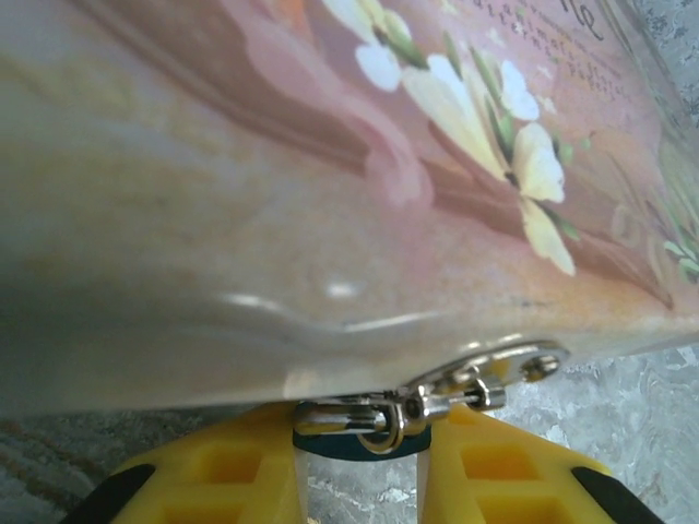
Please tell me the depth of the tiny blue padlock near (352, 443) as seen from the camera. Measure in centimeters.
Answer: 7.8 centimeters.
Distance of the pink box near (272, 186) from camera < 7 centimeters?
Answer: yes
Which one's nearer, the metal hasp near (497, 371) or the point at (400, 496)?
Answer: Going with the metal hasp near (497, 371).
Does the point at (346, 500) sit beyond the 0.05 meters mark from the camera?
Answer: yes
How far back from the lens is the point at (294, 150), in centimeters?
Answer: Close to 4.6 centimeters.
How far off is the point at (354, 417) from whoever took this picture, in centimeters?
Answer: Roughly 6.8 centimeters from the viewpoint.
